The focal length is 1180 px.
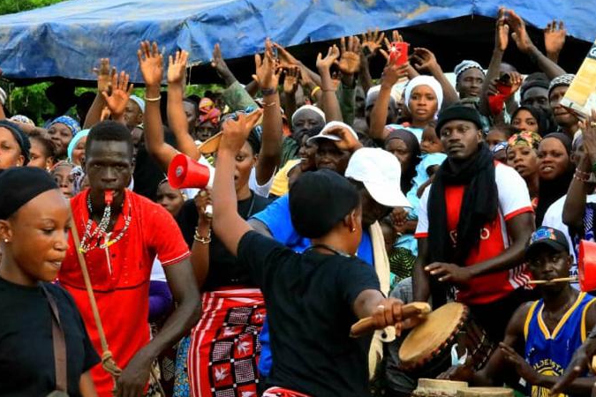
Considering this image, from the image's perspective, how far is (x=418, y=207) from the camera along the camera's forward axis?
7.60 metres

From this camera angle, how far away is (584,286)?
408cm

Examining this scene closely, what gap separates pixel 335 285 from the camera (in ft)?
14.5

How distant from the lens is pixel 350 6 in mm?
11455

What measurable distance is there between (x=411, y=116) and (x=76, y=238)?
16.7 feet

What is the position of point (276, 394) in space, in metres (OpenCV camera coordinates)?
(-0.08, 0.75, 4.53)

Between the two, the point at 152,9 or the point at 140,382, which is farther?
the point at 152,9

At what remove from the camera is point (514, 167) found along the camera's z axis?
298 inches

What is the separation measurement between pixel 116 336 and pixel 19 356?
1.82 meters

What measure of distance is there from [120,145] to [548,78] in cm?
516

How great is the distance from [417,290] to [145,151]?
6.81ft

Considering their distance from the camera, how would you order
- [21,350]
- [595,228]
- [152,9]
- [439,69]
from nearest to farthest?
1. [21,350]
2. [595,228]
3. [439,69]
4. [152,9]

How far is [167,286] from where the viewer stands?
6.59 metres

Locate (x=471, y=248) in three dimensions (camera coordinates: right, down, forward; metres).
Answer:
(0.97, 0.28, 6.61)

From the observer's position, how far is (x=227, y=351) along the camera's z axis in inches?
242

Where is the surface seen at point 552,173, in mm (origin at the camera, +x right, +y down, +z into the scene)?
(1626, -161, 7527)

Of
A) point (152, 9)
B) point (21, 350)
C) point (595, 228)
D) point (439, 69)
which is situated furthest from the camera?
point (152, 9)

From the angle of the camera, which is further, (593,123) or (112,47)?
(112,47)

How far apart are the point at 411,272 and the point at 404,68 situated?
2347 millimetres

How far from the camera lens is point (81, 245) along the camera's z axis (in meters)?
5.67

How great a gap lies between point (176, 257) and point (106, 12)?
7.91 metres

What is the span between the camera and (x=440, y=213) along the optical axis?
6.71 meters

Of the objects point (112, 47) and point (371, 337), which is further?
point (112, 47)
